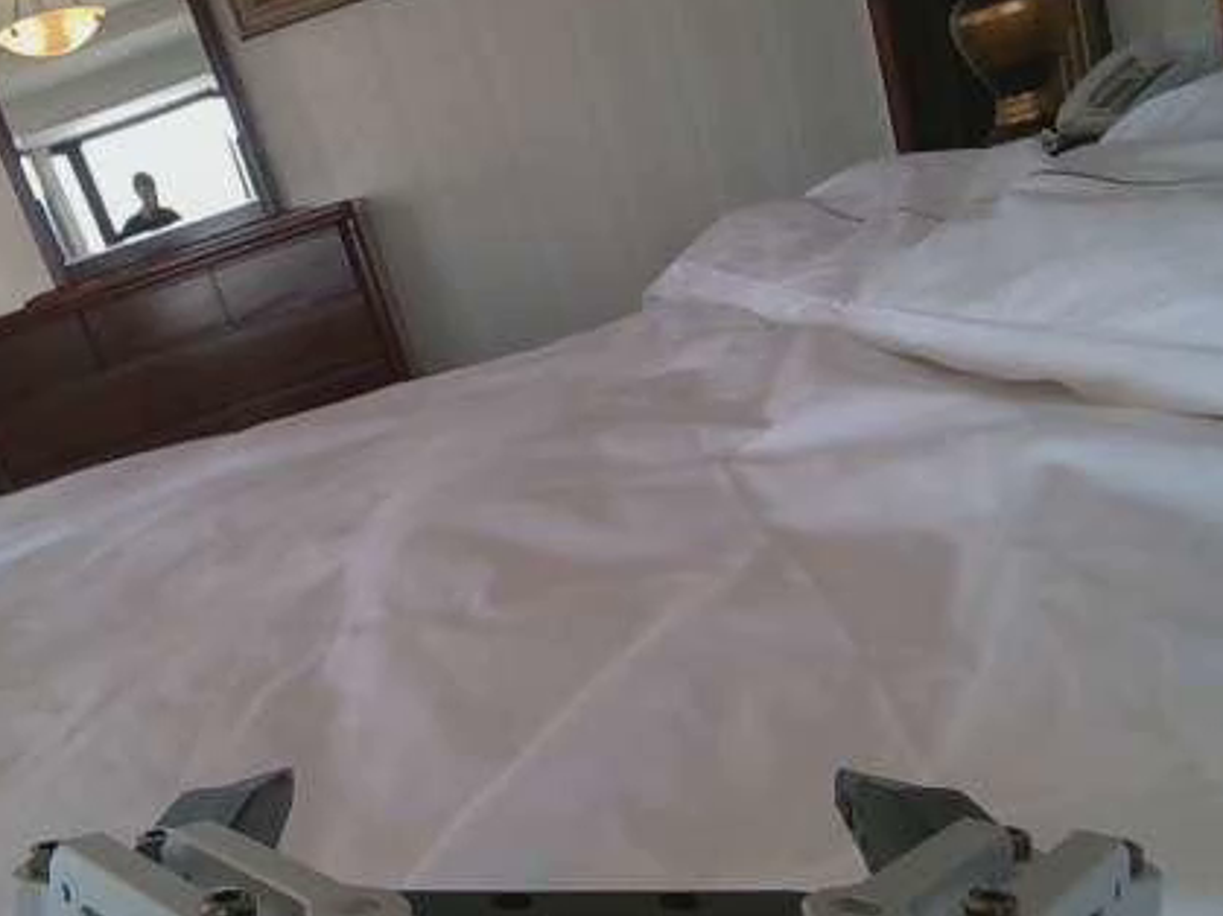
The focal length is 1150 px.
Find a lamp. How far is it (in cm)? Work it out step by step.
Location: (42, 33)
Edge pixels: (14, 4), (98, 31)
Size in pixels = sqrt((98 - 14)^2 + (31 - 4)^2) = 88 px
Actual size: about 23.1 cm
Depth = focal length * actual size / size in pixels = 1150 * 23.1 / 88 = 301.9 cm
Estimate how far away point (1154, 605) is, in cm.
44.7
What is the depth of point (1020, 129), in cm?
209.3
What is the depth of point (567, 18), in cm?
323.2
